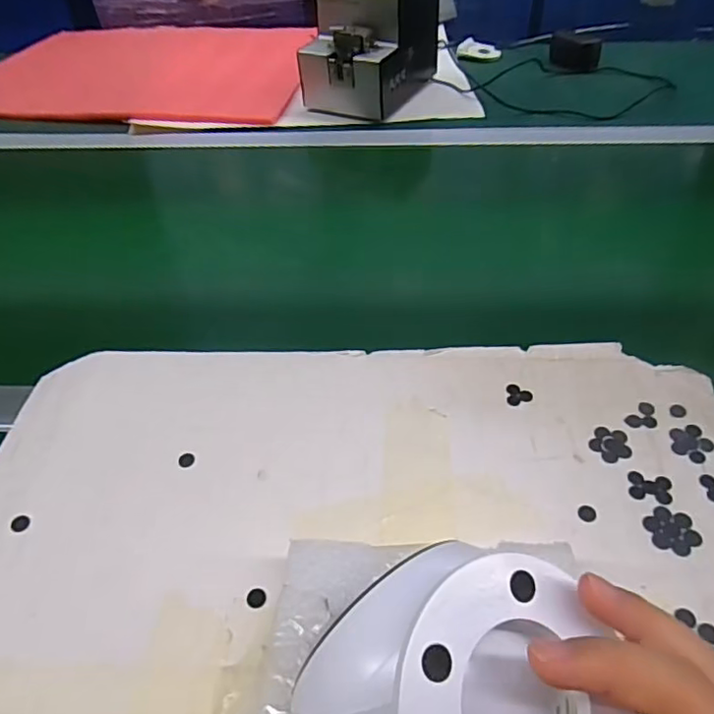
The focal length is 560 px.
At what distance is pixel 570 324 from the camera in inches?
46.37

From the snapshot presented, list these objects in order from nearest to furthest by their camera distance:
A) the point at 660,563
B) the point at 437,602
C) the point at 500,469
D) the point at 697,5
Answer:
1. the point at 437,602
2. the point at 660,563
3. the point at 500,469
4. the point at 697,5

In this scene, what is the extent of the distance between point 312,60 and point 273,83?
15.2 cm

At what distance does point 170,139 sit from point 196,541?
1.957ft

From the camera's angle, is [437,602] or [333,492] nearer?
[437,602]

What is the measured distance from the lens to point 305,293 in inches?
52.18

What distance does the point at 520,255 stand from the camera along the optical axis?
1.203m

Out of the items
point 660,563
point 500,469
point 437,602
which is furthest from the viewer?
point 500,469

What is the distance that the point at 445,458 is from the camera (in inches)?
14.58

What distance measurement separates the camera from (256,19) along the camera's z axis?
103.0cm

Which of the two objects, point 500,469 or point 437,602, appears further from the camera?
point 500,469

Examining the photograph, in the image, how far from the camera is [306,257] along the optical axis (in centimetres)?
129.3

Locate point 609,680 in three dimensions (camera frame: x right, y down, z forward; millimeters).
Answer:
(71, 91, 160)

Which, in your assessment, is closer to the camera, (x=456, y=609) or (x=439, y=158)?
(x=456, y=609)

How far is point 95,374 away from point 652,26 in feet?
3.753

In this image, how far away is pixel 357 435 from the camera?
1.278ft

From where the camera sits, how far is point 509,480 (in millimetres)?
358

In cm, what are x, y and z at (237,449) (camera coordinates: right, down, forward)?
(-8.1, 6.3, 38.6)

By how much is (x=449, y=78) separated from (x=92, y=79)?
555 millimetres

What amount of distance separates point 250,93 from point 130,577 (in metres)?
0.731

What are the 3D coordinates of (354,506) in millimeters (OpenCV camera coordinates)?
(-1, 93, 351)

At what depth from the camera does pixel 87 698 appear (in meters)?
0.288

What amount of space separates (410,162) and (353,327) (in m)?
0.393
